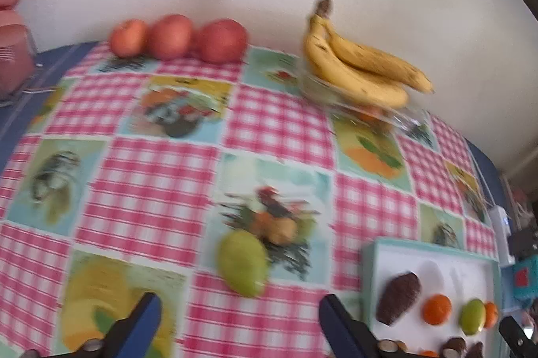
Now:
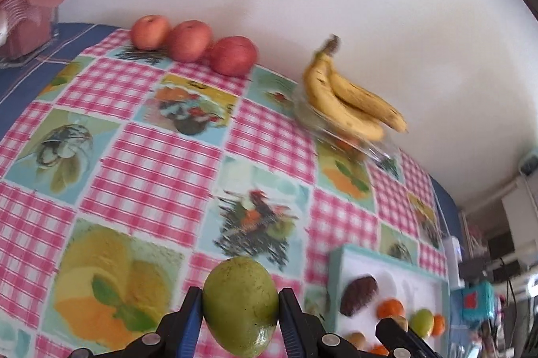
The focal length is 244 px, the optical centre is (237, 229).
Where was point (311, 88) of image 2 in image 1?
[313, 58]
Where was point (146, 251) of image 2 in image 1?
[144, 276]
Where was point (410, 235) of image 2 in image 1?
[454, 211]
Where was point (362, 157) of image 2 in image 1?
[388, 128]
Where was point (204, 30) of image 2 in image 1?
[182, 22]
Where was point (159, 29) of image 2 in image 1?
[136, 33]
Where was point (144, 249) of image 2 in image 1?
[142, 275]
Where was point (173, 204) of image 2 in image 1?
[170, 220]
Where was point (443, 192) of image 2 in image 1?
[481, 155]
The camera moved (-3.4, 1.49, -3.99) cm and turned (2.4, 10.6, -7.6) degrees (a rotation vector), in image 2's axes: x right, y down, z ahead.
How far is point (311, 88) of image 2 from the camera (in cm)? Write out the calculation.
Match in image 1: (313, 58)
Lens distortion: too large to triangulate
Depth: about 28.3 cm
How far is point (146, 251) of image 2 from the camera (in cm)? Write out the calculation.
Match in image 1: (144, 276)
Lens distortion: too large to triangulate
Depth: about 21.4 cm
